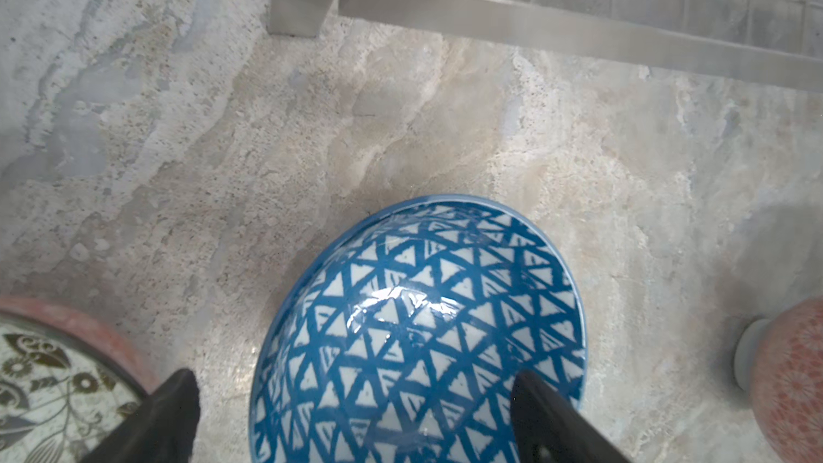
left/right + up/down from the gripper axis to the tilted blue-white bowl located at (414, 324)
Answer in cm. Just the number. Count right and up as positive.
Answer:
+2.7, -4.2
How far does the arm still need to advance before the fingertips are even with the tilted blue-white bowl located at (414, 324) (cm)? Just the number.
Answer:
5.9
